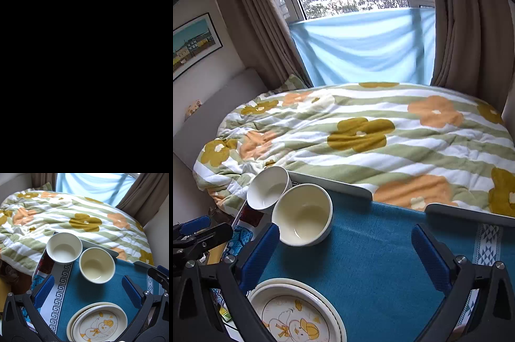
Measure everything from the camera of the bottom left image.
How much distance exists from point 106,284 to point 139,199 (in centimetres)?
131.7

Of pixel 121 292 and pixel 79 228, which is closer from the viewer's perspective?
pixel 121 292

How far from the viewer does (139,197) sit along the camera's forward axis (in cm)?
73.0

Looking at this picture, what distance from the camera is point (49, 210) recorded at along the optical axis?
0.68 metres

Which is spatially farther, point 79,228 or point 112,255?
point 79,228

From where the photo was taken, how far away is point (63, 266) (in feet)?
0.98

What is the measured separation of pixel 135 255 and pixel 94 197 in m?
1.16

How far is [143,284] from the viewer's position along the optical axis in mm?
346

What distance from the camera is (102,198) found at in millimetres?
1102

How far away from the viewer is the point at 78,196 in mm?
891

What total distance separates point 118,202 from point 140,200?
0.39 meters

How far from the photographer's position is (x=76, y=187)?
0.99 meters

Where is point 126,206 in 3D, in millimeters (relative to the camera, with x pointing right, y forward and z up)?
(649, 950, 794)

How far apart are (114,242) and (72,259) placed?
0.53m

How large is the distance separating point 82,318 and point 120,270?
0.27 m

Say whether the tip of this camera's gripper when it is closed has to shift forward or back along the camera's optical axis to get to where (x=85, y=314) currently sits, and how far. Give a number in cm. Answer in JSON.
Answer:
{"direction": "forward", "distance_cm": 6.3}

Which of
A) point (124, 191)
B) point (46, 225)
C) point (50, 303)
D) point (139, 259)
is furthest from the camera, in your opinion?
point (124, 191)

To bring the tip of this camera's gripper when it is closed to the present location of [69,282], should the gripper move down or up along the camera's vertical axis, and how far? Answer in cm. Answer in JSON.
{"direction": "down", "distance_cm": 6.4}

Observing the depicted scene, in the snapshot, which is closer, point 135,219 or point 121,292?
point 121,292

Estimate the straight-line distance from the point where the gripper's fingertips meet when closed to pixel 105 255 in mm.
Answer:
171

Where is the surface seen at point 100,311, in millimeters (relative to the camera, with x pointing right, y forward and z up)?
(52, 225, -183)

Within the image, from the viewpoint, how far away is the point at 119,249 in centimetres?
68.0

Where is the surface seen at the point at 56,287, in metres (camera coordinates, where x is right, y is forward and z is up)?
(-0.101, 0.258, -0.106)

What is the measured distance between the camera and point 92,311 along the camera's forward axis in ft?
0.68

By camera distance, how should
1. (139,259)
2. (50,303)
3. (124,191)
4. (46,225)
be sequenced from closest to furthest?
(50,303) < (46,225) < (139,259) < (124,191)

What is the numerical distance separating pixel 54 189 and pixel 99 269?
1647 millimetres

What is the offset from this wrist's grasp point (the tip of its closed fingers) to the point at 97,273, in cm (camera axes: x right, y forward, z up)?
(4.2, 16.7, -3.4)
